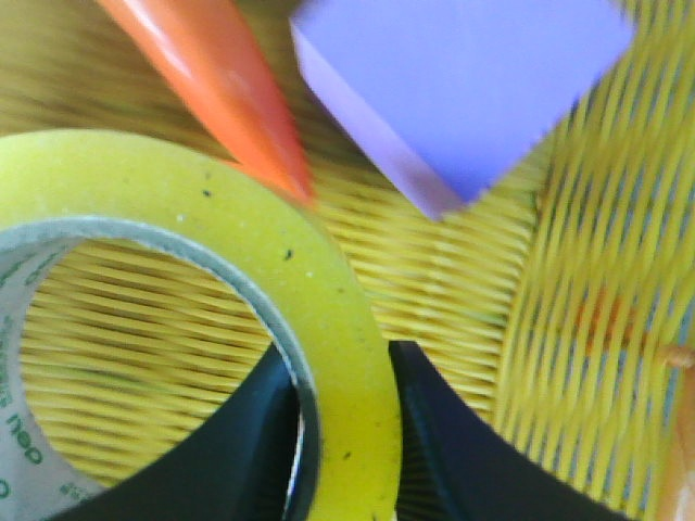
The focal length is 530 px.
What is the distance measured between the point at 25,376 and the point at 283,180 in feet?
0.374

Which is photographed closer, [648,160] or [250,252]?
[250,252]

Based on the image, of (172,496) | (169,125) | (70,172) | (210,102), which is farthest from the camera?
(169,125)

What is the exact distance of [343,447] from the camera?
8.9cm

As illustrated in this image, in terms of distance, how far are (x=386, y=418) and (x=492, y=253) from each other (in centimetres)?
12.6

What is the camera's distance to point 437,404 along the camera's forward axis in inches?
3.39

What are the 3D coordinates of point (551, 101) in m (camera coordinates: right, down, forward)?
(0.051, -0.036, 0.133)

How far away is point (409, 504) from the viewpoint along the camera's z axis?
0.204 ft

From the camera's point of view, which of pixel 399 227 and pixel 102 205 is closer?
pixel 102 205

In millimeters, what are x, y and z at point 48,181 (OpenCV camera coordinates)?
(-45, -10, 83)

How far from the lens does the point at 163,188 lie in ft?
0.277

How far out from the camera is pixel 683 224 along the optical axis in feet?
0.527

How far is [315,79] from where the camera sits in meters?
0.154

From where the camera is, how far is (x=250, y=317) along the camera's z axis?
19.4 cm

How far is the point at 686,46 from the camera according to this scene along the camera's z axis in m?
0.168

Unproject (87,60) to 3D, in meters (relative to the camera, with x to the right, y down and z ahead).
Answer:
(-0.087, -0.064, 0.183)

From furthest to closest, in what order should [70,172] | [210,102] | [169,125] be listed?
1. [169,125]
2. [210,102]
3. [70,172]

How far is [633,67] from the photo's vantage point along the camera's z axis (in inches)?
7.10

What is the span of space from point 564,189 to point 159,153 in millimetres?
153

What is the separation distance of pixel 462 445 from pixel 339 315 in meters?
0.028

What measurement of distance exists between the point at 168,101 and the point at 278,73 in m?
0.040

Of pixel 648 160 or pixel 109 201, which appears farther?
pixel 648 160

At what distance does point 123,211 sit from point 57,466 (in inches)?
3.23
